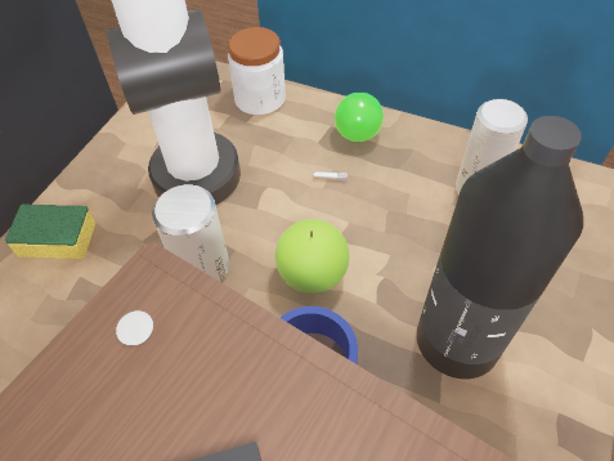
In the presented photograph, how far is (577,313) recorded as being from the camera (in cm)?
62.5

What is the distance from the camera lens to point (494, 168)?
1.306 ft

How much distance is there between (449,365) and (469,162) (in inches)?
9.52

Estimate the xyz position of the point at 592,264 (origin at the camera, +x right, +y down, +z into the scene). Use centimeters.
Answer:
(32.9, 3.9, 66.0)

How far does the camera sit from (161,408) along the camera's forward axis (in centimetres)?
32.8

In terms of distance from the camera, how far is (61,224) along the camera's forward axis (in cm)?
66.3

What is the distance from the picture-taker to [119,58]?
1.766 feet

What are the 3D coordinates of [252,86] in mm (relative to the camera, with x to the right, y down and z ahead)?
(-76, -201, 766)

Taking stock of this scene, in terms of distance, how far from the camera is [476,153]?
646 mm

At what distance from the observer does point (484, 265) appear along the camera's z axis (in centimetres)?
41.9

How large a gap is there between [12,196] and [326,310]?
0.68 meters

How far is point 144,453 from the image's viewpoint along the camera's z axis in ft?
1.03

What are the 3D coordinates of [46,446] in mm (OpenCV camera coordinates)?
(-150, 124, 316)

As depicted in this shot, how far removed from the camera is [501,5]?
95.0 centimetres
